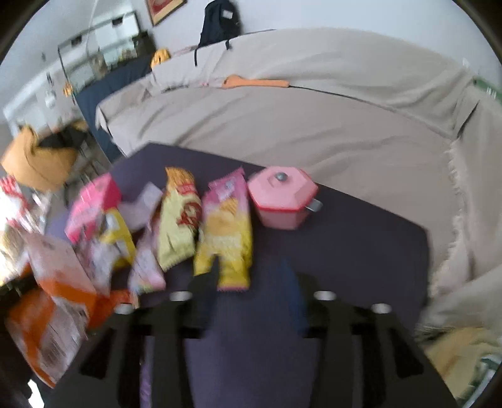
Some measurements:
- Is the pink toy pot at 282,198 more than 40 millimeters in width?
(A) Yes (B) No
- (A)
